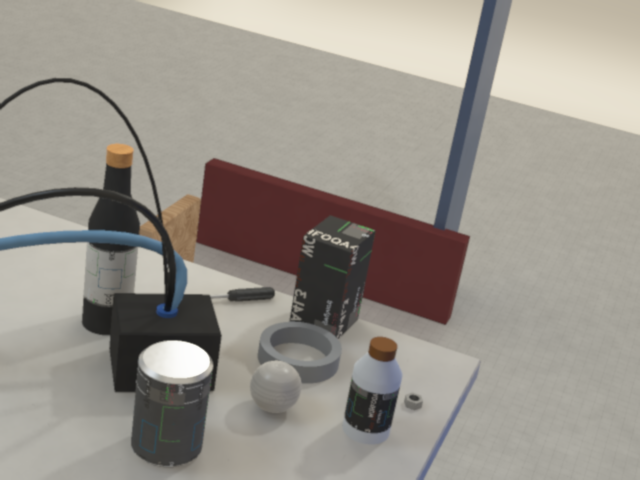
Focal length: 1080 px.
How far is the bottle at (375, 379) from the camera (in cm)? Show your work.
Physical size ≈ 12.0 cm
Edges: (362, 442), (385, 337)
Apparent size = √((385 - 362)² + (442 - 337)²) = 107 px
Depth = focal length · physical size / apparent size = 1080 · 12.0 / 107 = 121.1 cm
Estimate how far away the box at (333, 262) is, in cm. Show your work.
Physical size ≈ 13.8 cm
Edges: (321, 326), (342, 219)
Apparent size = √((342 - 321)² + (326 - 219)²) = 109 px
Depth = focal length · physical size / apparent size = 1080 · 13.8 / 109 = 136.7 cm
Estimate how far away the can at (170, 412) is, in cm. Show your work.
Physical size ≈ 12.6 cm
Edges: (165, 466), (177, 341)
Apparent size = √((177 - 165)² + (466 - 341)²) = 126 px
Depth = focal length · physical size / apparent size = 1080 · 12.6 / 126 = 108.0 cm
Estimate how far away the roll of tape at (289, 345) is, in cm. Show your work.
Physical size ≈ 10.1 cm
Edges: (262, 333), (338, 367)
Apparent size = √((338 - 262)² + (367 - 333)²) = 83 px
Depth = focal length · physical size / apparent size = 1080 · 10.1 / 83 = 131.4 cm
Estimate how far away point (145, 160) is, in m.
1.148
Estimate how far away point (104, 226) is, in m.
1.235
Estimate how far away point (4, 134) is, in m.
4.199
